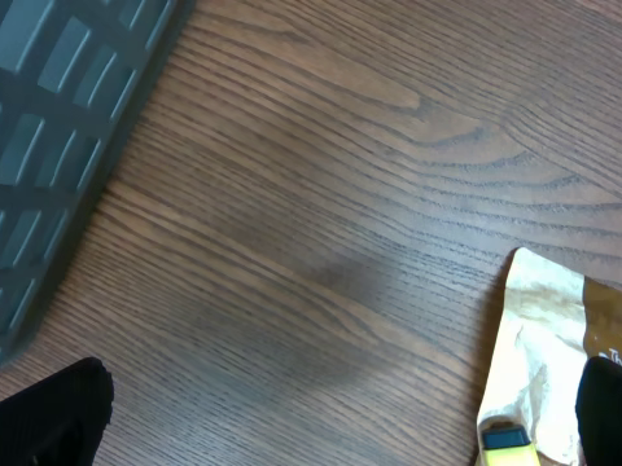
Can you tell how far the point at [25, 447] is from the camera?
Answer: Roughly 2.8 in
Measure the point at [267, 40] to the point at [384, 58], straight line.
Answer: Roughly 2.7 in
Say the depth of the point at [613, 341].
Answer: Roughly 8.5 in
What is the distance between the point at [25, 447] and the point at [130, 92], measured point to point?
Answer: Roughly 7.4 in
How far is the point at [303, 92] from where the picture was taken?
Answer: Roughly 9.5 in
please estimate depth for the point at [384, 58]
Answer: Roughly 9.4 in
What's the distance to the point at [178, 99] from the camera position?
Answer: Roughly 9.6 in
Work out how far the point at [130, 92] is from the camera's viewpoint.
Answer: Roughly 8.6 in
